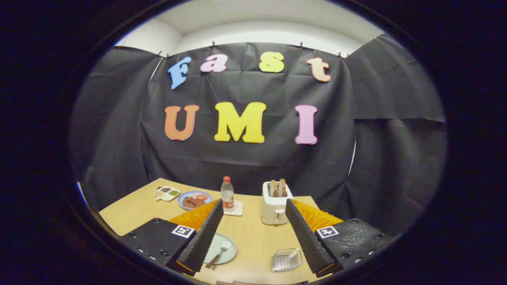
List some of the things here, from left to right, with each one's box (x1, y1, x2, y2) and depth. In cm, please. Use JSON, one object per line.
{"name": "colorful foam letter", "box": [164, 105, 199, 141], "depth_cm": 84.5}
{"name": "colorful foam letter", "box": [168, 56, 191, 89], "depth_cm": 81.5}
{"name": "brown steak", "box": [182, 197, 205, 208], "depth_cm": 55.5}
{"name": "colorful foam letter", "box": [200, 54, 228, 72], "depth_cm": 81.6}
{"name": "colorful foam letter", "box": [214, 102, 266, 143], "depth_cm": 85.3}
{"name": "plastic bottle with red cap", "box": [221, 176, 234, 212], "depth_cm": 54.6}
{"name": "white square coaster", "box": [224, 200, 244, 216], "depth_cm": 57.1}
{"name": "colorful foam letter", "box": [259, 51, 284, 72], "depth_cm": 81.1}
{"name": "white toaster", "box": [261, 181, 293, 225], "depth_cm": 44.4}
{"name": "colorful foam letter", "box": [295, 105, 317, 144], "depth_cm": 83.1}
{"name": "colorful foam letter", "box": [307, 57, 331, 82], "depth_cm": 78.7}

